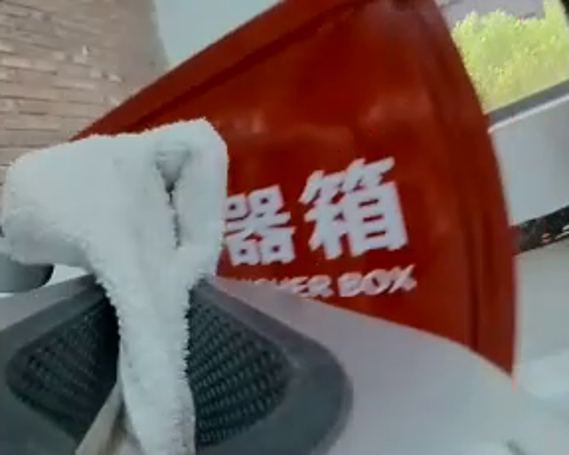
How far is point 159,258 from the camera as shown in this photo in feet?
0.286

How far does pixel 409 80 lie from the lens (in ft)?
0.462

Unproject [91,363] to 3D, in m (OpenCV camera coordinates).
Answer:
(-0.056, 0.048, 0.085)

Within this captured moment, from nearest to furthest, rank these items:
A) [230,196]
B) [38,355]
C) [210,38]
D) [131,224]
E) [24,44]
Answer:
[38,355]
[131,224]
[230,196]
[24,44]
[210,38]

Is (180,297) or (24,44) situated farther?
(24,44)

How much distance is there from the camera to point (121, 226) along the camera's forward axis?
0.081 m

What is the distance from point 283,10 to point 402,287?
0.524 ft

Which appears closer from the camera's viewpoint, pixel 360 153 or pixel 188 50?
pixel 360 153

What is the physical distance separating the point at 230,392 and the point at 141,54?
1.518m

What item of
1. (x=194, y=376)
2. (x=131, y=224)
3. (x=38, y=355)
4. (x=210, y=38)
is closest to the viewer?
(x=38, y=355)

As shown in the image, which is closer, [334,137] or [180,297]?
[180,297]

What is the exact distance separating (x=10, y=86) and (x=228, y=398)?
109.6 centimetres

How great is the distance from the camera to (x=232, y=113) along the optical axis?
0.179m

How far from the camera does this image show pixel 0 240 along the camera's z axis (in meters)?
0.111

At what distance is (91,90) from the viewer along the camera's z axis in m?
0.909

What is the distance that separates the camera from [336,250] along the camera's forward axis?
17.7cm

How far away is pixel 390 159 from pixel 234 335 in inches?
4.46

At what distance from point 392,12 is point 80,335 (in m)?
0.186

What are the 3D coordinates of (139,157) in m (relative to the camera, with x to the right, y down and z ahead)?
(-0.045, -0.021, 0.086)

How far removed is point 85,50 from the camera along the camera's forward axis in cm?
87.1

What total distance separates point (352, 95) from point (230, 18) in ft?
4.400

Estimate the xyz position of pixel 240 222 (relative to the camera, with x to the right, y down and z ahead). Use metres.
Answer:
(-0.028, -0.003, 0.197)

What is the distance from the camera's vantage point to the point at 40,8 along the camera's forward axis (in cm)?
66.3
